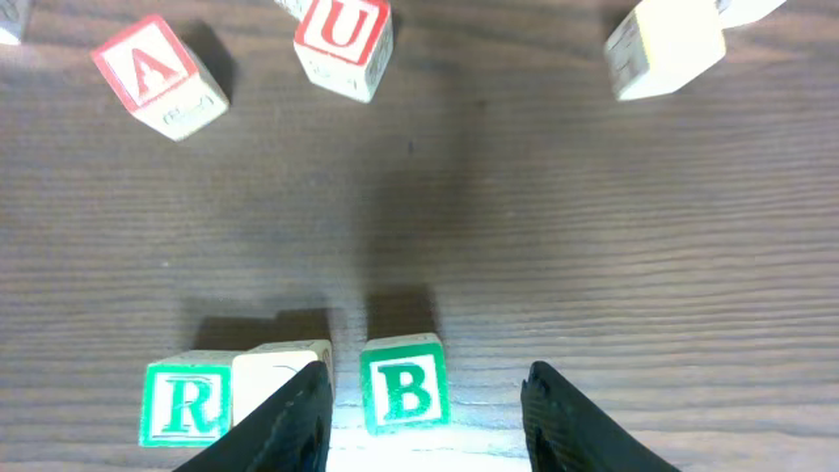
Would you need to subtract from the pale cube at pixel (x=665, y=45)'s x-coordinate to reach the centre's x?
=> Yes
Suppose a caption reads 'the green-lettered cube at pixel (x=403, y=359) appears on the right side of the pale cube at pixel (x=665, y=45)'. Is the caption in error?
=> Yes
